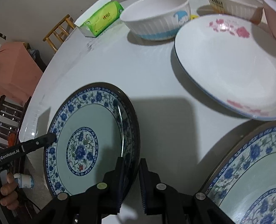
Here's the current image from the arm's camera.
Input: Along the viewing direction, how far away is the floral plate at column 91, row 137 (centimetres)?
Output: 16.6 centimetres
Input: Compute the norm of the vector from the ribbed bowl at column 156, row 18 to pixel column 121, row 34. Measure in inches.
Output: 6.2 inches
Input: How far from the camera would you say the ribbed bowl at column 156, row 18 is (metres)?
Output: 0.130 metres
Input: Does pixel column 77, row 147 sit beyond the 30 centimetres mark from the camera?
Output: no
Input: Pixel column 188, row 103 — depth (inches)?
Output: 5.3 inches
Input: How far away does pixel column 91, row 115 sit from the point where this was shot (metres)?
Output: 0.180 metres
